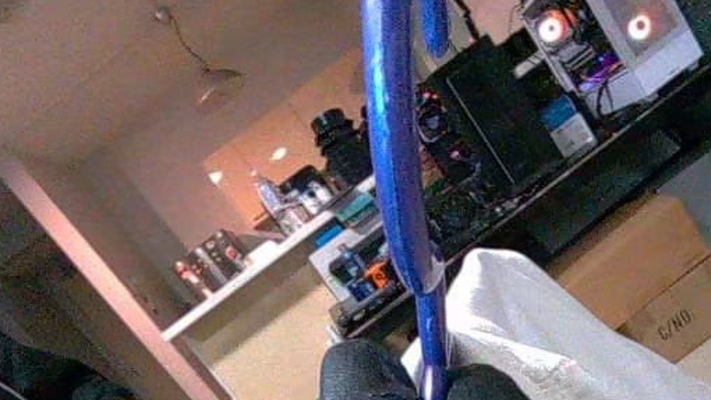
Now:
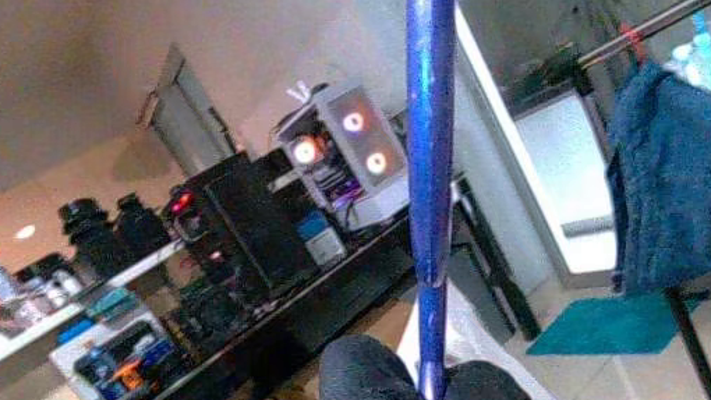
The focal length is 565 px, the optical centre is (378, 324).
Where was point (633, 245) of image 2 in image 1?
out of view
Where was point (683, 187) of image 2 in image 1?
out of view
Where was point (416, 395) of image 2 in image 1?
on the gripper
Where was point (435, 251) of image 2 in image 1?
moved
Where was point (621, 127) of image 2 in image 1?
out of view
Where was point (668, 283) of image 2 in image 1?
out of view
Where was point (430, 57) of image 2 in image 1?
moved
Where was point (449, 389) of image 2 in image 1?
on the gripper
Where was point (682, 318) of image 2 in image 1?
out of view
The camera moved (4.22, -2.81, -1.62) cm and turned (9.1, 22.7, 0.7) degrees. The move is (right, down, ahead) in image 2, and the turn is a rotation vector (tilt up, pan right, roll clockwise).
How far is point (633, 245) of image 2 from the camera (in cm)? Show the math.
In image 1: out of view, so can't triangulate
Depth by eye: about 75.9 cm
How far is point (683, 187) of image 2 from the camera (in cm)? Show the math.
In image 1: out of view, so can't triangulate
Depth by eye: about 68.4 cm
